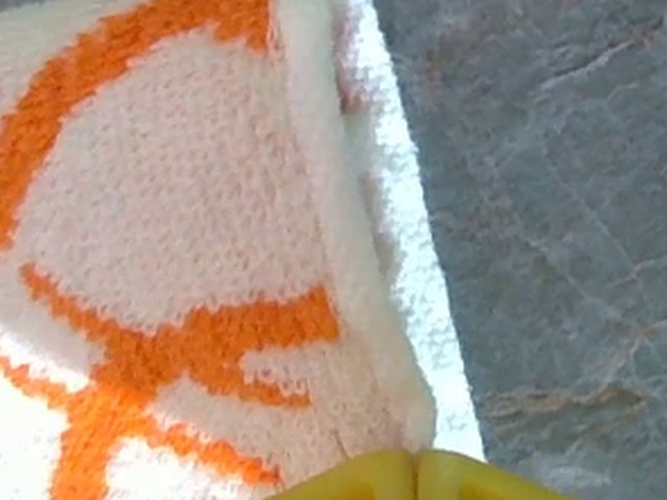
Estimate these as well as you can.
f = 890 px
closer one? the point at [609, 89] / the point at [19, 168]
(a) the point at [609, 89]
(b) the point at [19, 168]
a
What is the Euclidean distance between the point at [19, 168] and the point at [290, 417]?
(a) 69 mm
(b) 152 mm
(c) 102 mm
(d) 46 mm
d
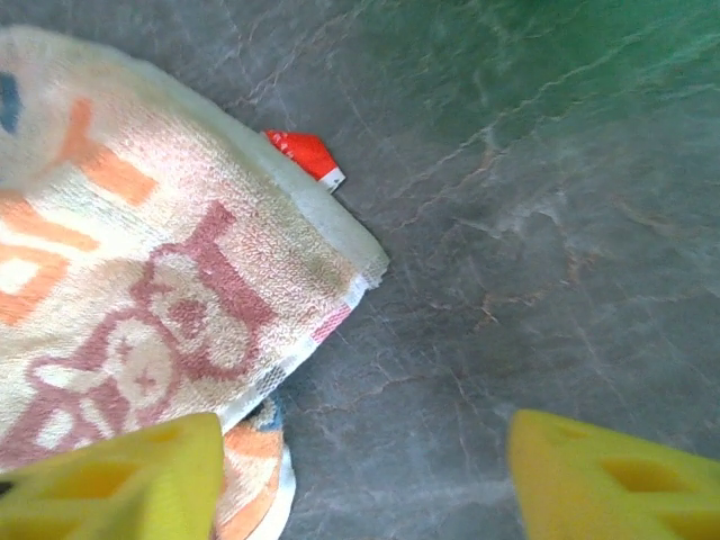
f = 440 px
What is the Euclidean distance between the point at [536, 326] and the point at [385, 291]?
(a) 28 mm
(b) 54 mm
b
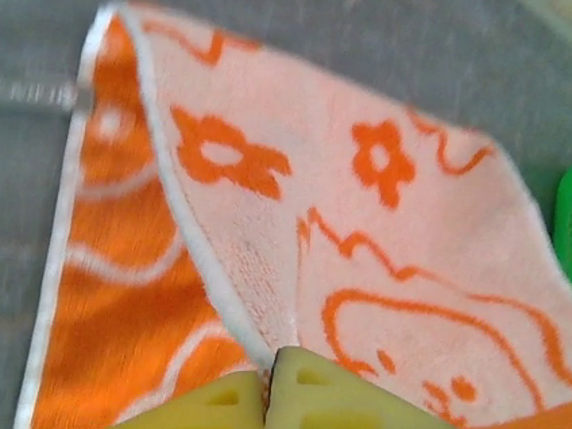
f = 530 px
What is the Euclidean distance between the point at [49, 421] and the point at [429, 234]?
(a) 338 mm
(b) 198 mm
b
